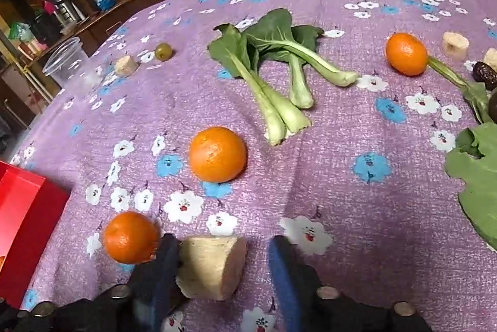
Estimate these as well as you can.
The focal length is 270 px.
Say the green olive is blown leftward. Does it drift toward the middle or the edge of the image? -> The edge.
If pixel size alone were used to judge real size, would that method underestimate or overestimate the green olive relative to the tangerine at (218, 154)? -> Underestimate.
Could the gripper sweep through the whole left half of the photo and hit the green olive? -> Yes.
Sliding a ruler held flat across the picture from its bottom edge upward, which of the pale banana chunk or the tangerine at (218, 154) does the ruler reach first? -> The pale banana chunk.
